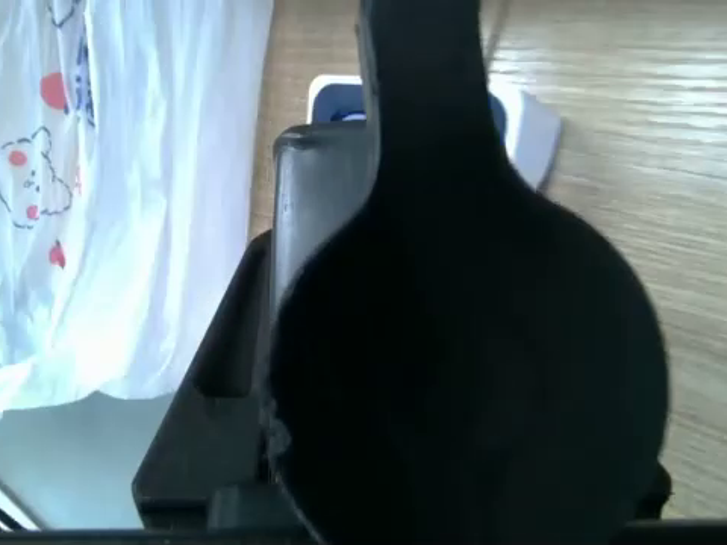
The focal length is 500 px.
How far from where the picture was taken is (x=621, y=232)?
19.3 centimetres

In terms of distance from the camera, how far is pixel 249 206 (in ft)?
1.042

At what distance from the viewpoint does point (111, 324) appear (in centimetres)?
30.2

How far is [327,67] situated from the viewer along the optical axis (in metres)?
0.283

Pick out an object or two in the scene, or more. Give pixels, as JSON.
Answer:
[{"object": "dark pack", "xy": [470, 364]}, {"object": "bag", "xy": [106, 197]}]

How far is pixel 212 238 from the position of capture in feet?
0.999

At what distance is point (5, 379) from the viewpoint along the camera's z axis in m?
0.269

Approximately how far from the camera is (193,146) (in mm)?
296
